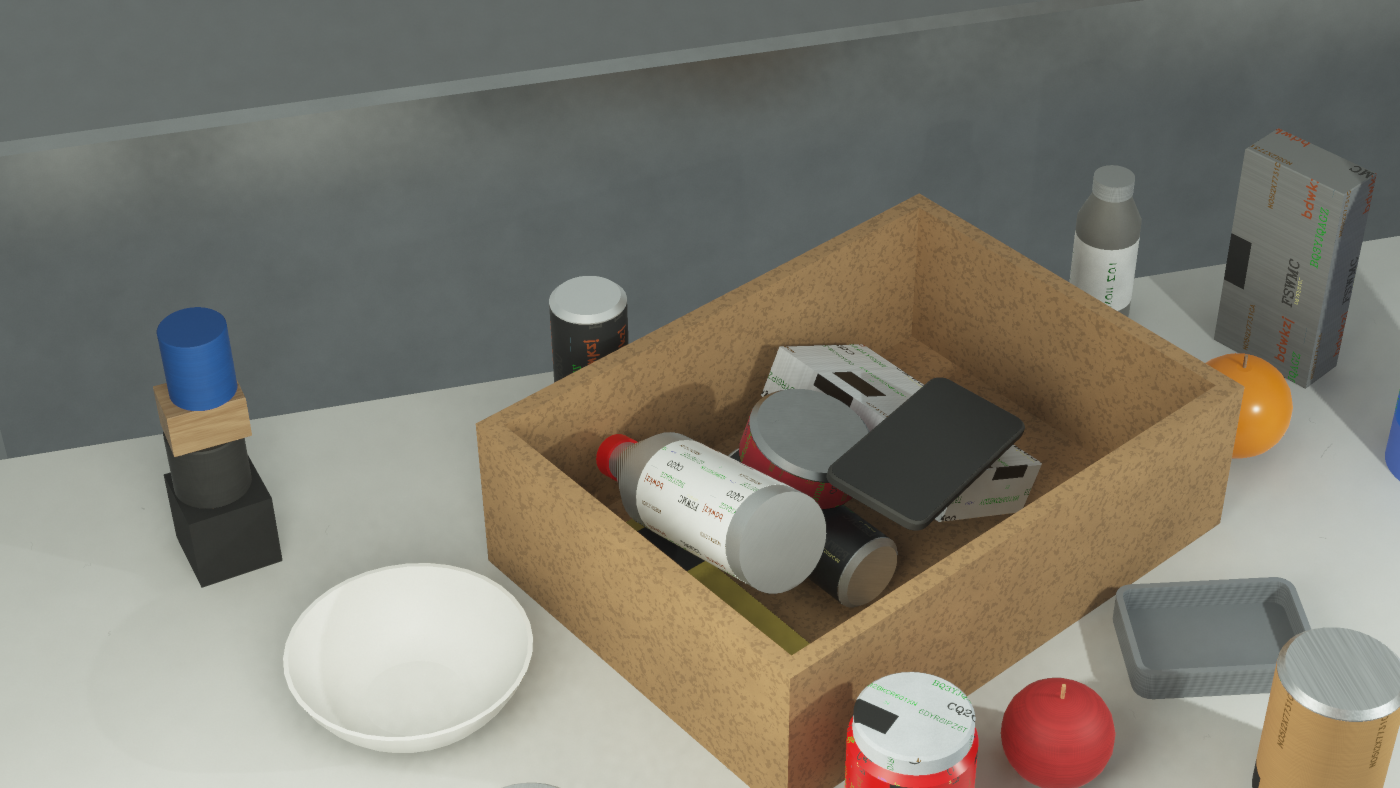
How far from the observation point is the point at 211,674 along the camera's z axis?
1.459 metres

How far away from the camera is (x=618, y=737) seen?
1414 millimetres

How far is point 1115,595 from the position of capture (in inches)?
59.34

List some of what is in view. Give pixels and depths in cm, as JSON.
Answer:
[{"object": "box", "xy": [1293, 255], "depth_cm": 162.4}, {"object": "cube", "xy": [227, 533], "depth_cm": 150.5}]

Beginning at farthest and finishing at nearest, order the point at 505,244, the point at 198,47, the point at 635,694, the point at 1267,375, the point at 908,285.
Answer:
the point at 198,47
the point at 505,244
the point at 908,285
the point at 1267,375
the point at 635,694

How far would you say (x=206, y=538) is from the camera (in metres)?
1.499

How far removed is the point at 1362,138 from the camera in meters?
1.980

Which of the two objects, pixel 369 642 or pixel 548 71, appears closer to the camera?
pixel 369 642

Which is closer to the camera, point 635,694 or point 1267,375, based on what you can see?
point 635,694

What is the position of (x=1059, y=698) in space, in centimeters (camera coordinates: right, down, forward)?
(21.3, 18.0, 135.0)

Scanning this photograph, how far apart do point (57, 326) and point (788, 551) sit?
692 mm

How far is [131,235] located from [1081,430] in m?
0.730

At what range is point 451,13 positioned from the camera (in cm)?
371.8

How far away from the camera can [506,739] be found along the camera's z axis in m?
1.413

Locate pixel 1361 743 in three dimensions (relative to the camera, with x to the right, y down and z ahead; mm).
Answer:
(373, 197, 1287)

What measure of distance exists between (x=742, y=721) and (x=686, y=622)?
2.65 inches

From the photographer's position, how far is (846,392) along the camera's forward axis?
155.3cm

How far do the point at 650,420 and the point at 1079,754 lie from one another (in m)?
0.392
